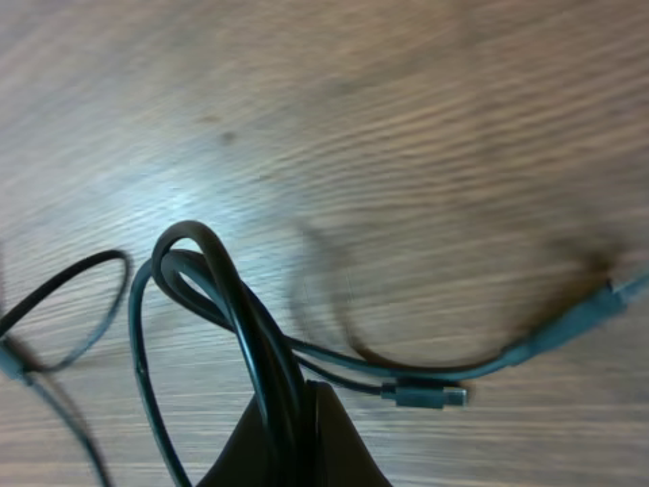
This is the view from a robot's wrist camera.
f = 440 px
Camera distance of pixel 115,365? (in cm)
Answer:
Close to 21.9 cm.
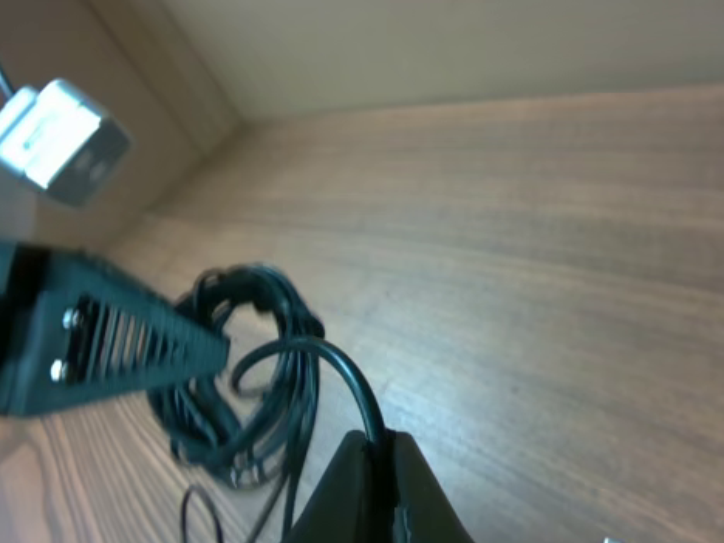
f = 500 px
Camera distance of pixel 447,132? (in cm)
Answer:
Close to 59.6 cm.
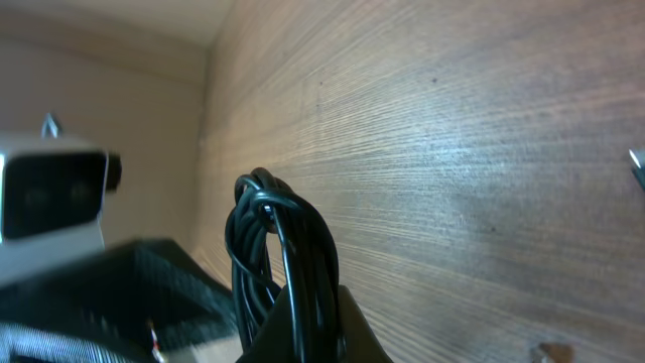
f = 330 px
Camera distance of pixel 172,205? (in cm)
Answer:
Close to 87.0 cm.
